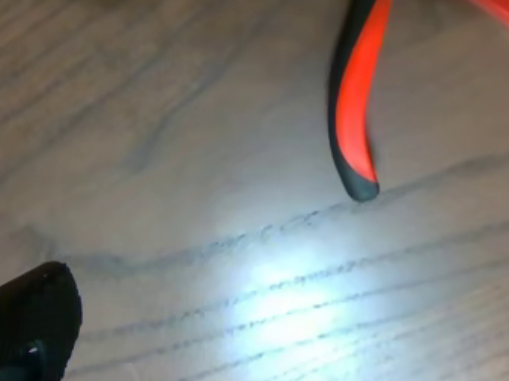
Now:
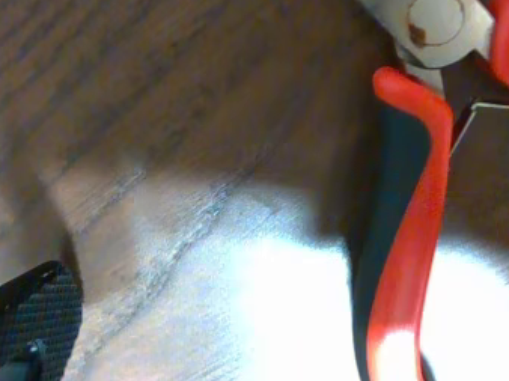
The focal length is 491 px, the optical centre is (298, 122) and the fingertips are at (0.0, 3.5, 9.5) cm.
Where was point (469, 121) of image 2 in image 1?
out of view
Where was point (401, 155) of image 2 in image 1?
out of view
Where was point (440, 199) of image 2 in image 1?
[384, 16]
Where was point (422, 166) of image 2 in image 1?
out of view
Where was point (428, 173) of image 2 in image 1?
out of view
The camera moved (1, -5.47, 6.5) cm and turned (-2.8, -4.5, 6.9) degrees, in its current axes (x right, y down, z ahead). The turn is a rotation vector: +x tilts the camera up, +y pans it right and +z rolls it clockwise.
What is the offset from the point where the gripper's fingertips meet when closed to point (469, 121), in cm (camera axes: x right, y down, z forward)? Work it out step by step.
Same point in image 1: out of view, so can't triangulate
Depth ≈ 8.0 cm
Right of the camera = (x - centre x) · depth / focal length = (469 - 298) · 8.0 / 491 = 2.8 cm
Down from the camera = (y - centre y) · depth / focal length = (121 - 122) · 8.0 / 491 = 0.0 cm
Offset = (right, down, depth) - fingertips = (2.8, 0.0, 8.0) - (0.0, 3.5, 9.5) = (2.8, -3.5, -1.5) cm
Between the fingers? no
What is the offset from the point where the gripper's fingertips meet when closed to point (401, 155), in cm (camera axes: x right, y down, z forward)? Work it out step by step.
Same point in image 1: out of view, so can't triangulate
Depth ≈ 7.9 cm
Right of the camera = (x - centre x) · depth / focal length = (401 - 298) · 7.9 / 491 = 1.7 cm
Down from the camera = (y - centre y) · depth / focal length = (155 - 122) · 7.9 / 491 = 0.5 cm
Offset = (right, down, depth) - fingertips = (1.7, 0.5, 7.9) - (0.0, 3.5, 9.5) = (1.7, -3.0, -1.6) cm
Between the fingers? no
